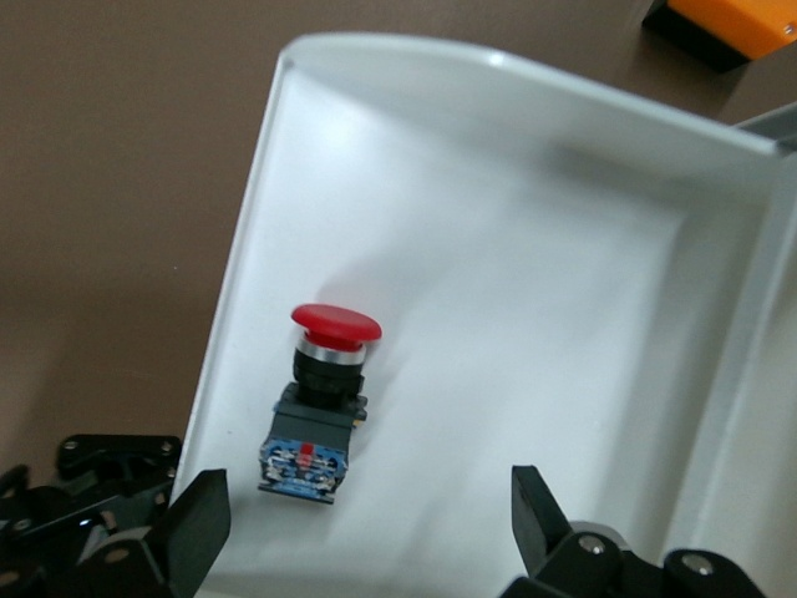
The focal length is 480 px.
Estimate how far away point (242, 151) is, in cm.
35.8
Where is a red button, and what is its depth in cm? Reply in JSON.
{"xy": [339, 329], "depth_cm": 20.7}
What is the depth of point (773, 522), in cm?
20.1
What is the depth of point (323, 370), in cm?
21.2
